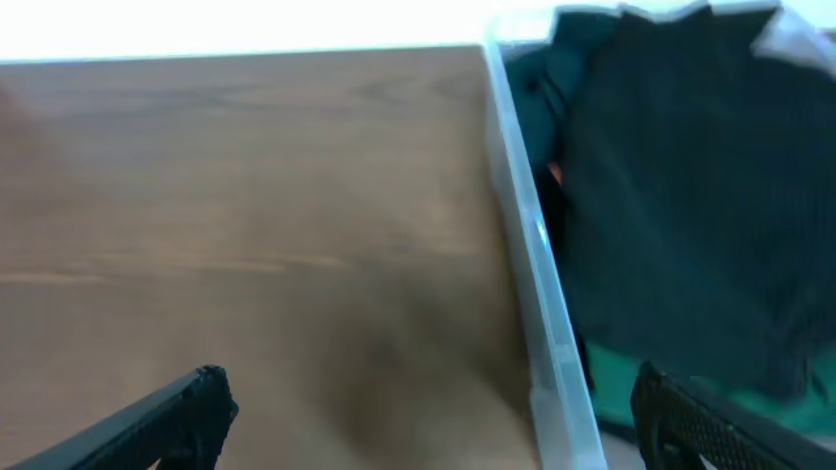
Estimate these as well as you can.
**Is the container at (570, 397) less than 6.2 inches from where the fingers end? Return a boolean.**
true

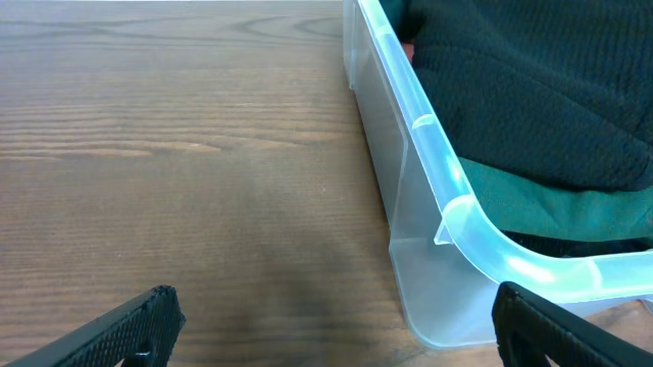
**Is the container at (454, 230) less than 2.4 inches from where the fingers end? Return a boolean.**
true

